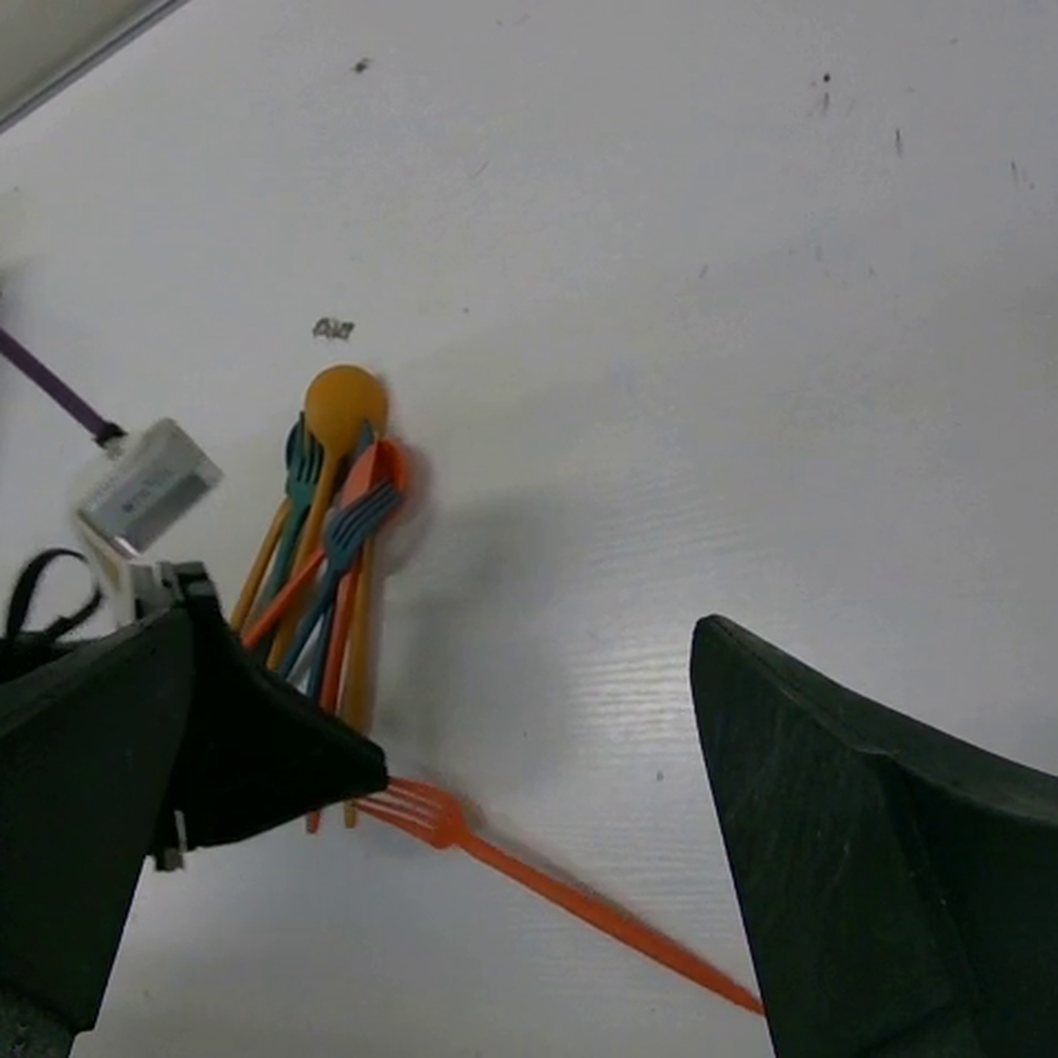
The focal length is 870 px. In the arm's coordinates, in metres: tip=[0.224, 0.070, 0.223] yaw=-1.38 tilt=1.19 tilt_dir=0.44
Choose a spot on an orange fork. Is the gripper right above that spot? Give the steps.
Orange fork: at (430, 814)
Where the gripper would land: (759, 693)
Error right in the image ≈ -0.144 m
Error up in the image ≈ -0.048 m
Image right, in the arm's axes = (cos(yaw), sin(yaw)) = (cos(-1.38), sin(-1.38)) = (0.190, -0.982)
Image up, in the arm's axes = (-sin(yaw), cos(yaw)) = (0.982, 0.190)
Move = error right × image right + error up × image up = -0.144 × (0.190, -0.982) + (-0.048) × (0.982, 0.190) = (-0.074, 0.132) m
New position = tip + move = (0.224, 0.070) + (-0.074, 0.132) = (0.150, 0.202) m
Length of the move = √((-0.074)² + 0.132²) = 0.151 m
Lined up (within 0.02 m)? 0.151 ≥ 0.02, so no
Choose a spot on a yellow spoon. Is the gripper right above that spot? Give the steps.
Yellow spoon: at (347, 397)
Where the gripper would land: (759, 693)
Error right in the image ≈ -0.182 m
Error up in the image ≈ 0.148 m
Image right, in the arm's axes = (cos(yaw), sin(yaw)) = (cos(-1.38), sin(-1.38)) = (0.190, -0.982)
Image up, in the arm's axes = (-sin(yaw), cos(yaw)) = (0.982, 0.190)
Move = error right × image right + error up × image up = -0.182 × (0.190, -0.982) + 0.148 × (0.982, 0.190) = (0.111, 0.207) m
New position = tip + move = (0.224, 0.070) + (0.111, 0.207) = (0.335, 0.277) m
Length of the move = √(0.111² + 0.207²) = 0.235 m
Lined up (within 0.02 m)? 0.235 ≥ 0.02, so no
